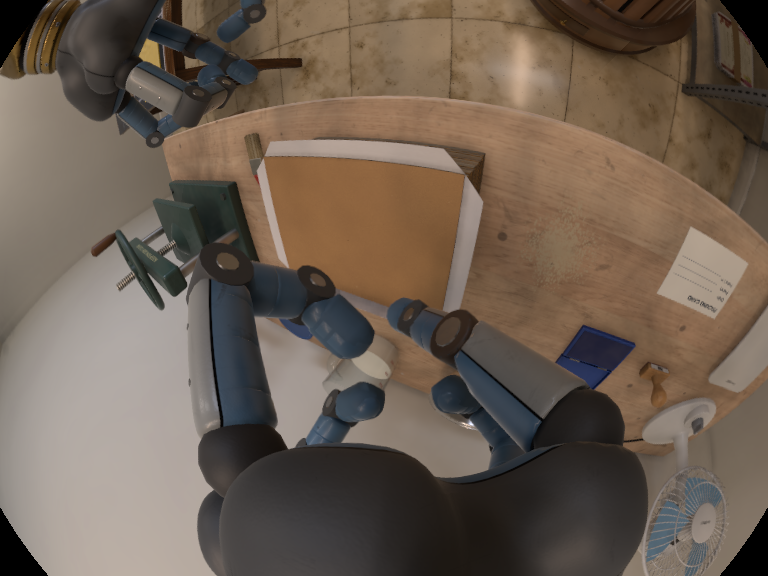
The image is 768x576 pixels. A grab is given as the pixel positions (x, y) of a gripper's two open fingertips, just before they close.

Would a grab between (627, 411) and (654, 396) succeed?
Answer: No

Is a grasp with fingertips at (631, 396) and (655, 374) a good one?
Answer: No

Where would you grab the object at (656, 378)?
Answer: [[644, 391], [669, 389]]

